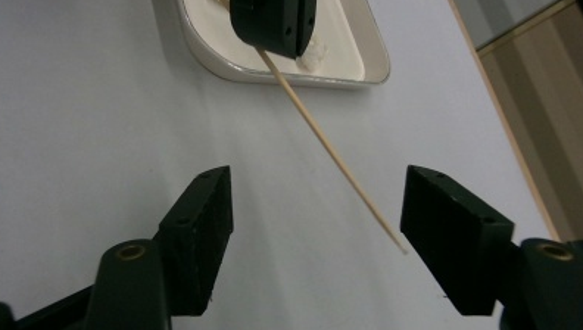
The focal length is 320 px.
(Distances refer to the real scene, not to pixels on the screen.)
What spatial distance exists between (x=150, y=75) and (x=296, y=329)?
0.413 ft

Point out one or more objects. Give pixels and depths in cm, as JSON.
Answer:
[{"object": "counter", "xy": [74, 124], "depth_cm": 11.4}]

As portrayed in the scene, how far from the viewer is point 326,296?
150 mm

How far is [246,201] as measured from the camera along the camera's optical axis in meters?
0.14

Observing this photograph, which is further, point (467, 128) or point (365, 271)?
point (467, 128)

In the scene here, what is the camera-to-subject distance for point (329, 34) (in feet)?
0.73

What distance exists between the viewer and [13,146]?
0.332ft

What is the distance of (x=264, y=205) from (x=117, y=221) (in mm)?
61

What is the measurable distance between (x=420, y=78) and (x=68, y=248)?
0.932 ft

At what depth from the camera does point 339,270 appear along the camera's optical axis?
0.16 m

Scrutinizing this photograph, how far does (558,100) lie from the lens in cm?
91.0

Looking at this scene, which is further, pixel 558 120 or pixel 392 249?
pixel 558 120

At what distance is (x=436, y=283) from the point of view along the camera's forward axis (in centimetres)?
20.1

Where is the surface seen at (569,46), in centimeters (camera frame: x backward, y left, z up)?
(-90.6, -78.4, 33.5)

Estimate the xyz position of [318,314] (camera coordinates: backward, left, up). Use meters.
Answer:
(-0.145, -0.012, -0.068)

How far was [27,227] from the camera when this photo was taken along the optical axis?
0.315 feet

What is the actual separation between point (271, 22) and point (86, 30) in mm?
83

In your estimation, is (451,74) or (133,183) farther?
(451,74)
